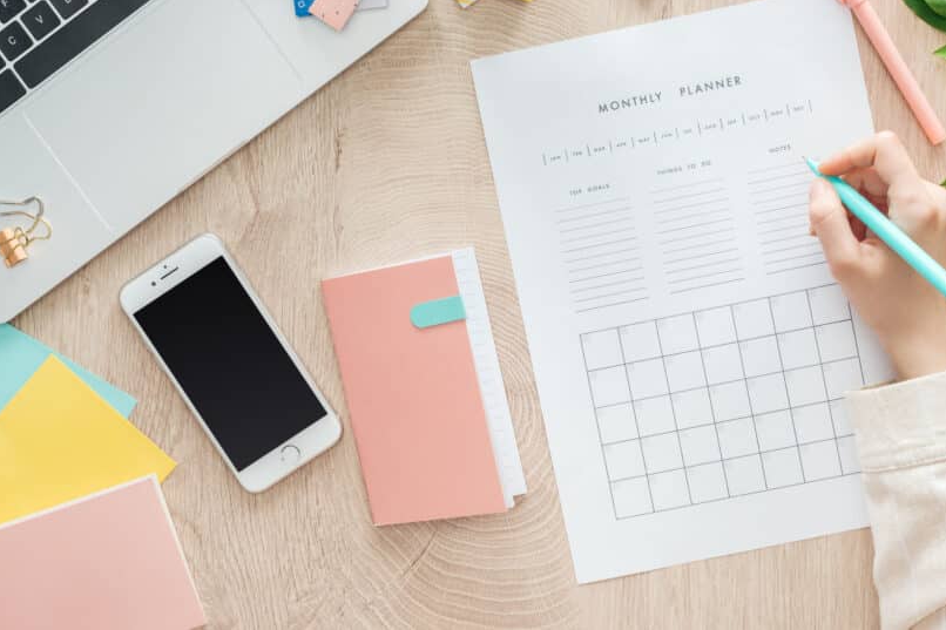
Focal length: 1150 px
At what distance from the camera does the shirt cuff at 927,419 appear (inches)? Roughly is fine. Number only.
25
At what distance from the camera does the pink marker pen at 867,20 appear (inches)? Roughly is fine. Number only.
25
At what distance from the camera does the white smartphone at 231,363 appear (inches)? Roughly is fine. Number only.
25
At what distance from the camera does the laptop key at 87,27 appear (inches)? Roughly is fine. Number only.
24
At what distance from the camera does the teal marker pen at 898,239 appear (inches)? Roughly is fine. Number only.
24
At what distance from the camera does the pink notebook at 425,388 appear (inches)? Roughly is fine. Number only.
25
